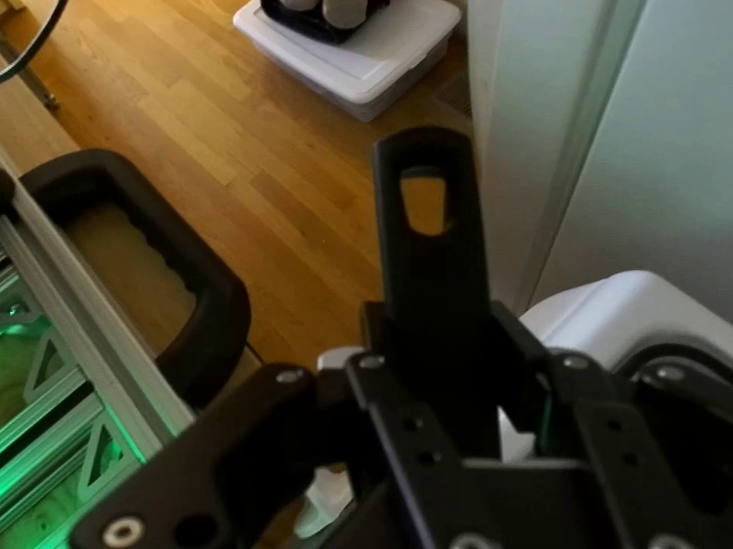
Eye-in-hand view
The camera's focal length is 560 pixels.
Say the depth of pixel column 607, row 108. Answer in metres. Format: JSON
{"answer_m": 0.38}
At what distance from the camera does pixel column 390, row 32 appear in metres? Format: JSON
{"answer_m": 1.57}
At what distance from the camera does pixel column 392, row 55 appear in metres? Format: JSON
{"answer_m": 1.54}
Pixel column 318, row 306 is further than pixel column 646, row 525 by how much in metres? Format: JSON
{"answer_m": 1.30}
